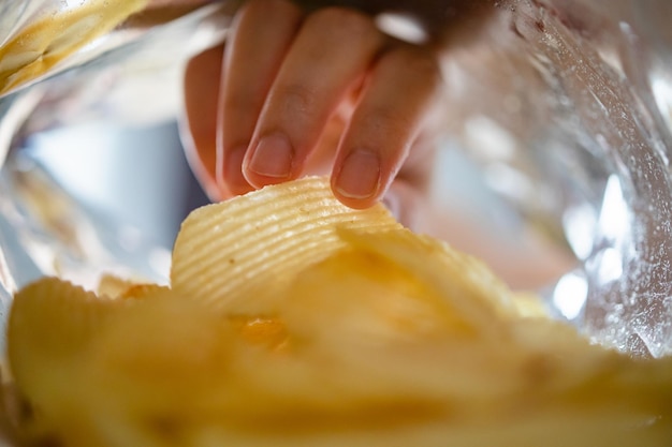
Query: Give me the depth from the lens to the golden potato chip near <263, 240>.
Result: roughly 26.7 cm
